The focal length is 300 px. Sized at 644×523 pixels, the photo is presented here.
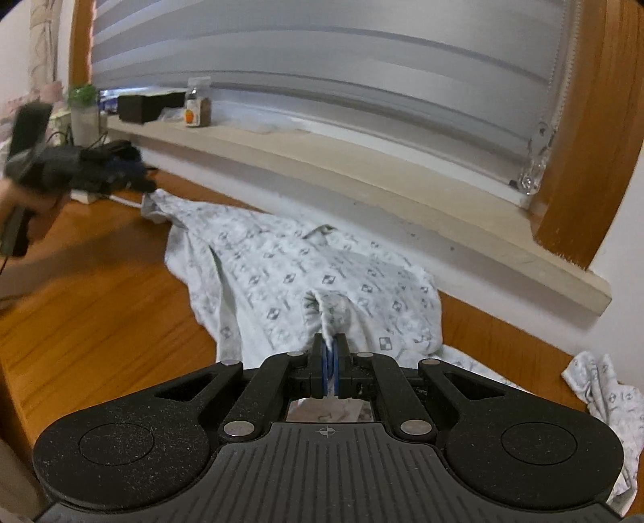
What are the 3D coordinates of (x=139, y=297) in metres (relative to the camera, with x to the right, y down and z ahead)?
(-0.205, 0.025, 0.275)

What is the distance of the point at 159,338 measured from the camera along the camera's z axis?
0.788 feet

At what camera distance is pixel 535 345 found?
0.994 feet

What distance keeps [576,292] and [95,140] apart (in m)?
0.946

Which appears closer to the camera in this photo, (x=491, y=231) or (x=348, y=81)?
(x=491, y=231)

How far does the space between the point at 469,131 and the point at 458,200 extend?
10.5cm

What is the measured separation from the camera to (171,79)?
51.4 centimetres

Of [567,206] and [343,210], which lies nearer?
[567,206]

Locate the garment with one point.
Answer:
(305, 274)

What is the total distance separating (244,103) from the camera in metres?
0.486

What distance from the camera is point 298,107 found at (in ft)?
1.478

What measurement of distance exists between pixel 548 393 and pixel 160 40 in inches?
37.81

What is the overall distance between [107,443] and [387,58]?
0.458m

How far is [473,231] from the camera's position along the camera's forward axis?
0.272 meters

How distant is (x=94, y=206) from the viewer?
1.322 ft

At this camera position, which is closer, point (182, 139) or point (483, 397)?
point (483, 397)

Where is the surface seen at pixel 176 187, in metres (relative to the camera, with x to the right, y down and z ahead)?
(-0.286, -0.155, 0.484)

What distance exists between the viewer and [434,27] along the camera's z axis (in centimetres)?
28.3
